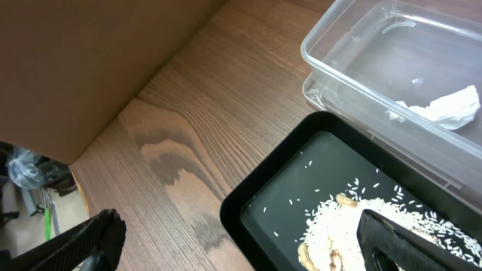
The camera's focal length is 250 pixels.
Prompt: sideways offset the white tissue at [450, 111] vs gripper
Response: It comes to 0.216 metres right.

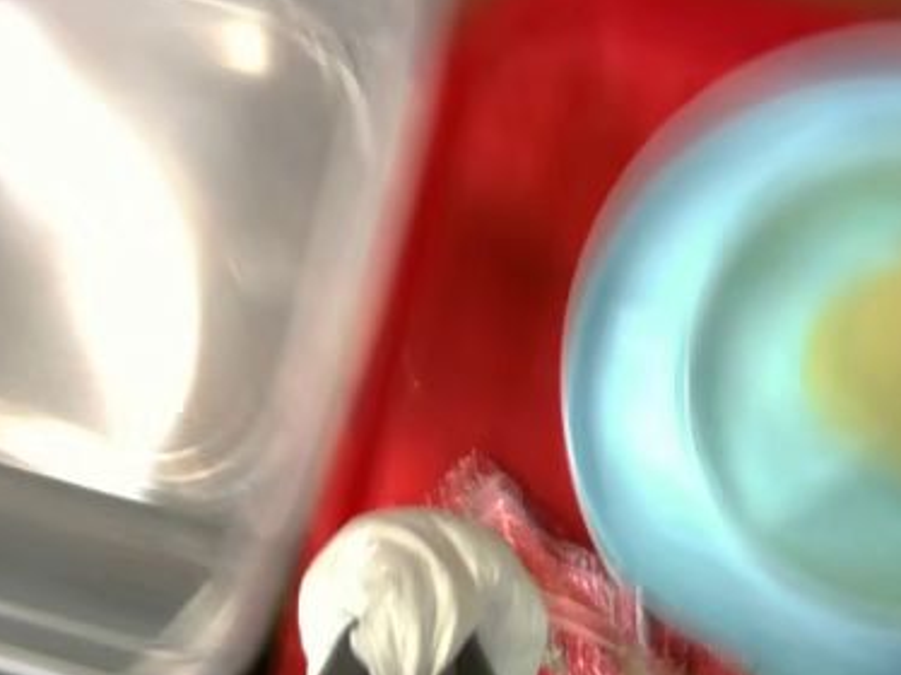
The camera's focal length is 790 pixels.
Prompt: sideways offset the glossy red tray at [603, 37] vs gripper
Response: It comes to 0.057 metres right.

